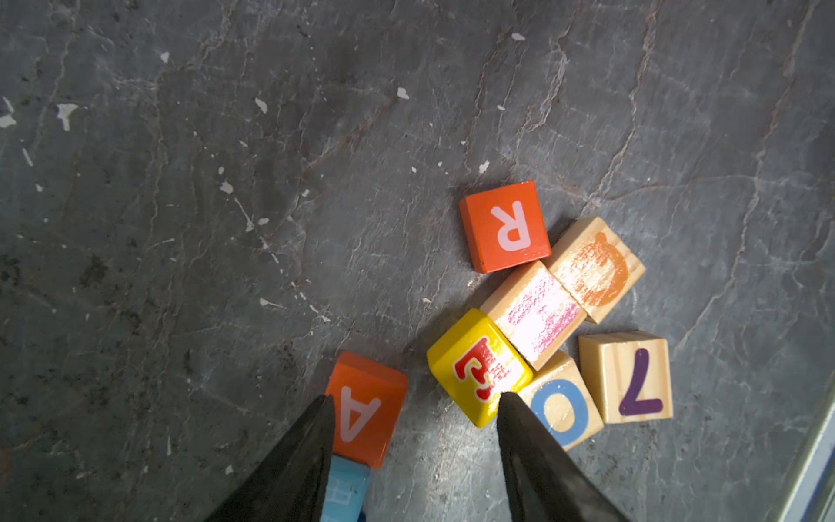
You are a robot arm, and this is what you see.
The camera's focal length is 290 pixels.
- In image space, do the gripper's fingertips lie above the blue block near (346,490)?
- Yes.
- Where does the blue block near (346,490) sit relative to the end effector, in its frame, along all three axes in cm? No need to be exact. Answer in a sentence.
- The gripper-frame move from the fingertips to the blue block near (346,490) is 3cm left, 3cm down and 1cm back.
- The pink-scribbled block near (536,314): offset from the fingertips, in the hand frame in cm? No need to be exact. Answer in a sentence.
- The arm brings its fingertips to the pink-scribbled block near (536,314) by translating the gripper 5cm right, 2cm up and 3cm forward.
